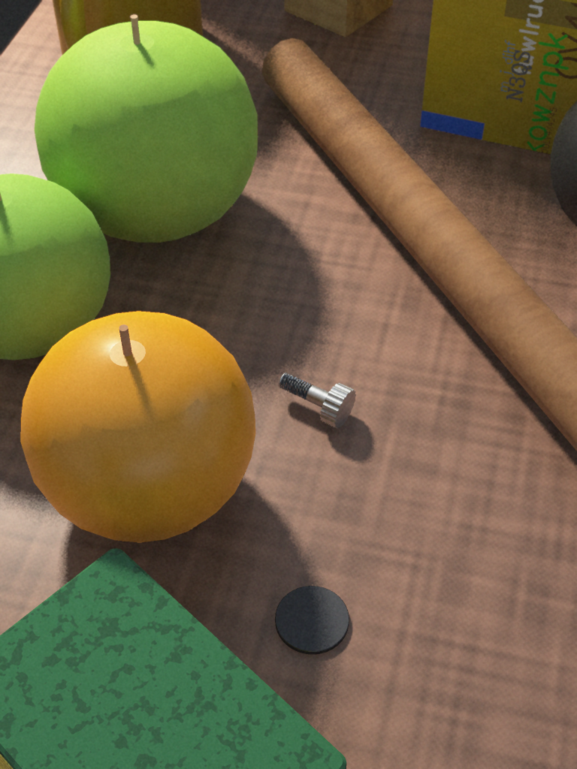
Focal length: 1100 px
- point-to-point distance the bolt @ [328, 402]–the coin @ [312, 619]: 7.6cm
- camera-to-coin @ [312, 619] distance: 32.4cm
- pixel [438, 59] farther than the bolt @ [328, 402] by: 9.3cm
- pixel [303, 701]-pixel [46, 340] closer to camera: pixel [303, 701]
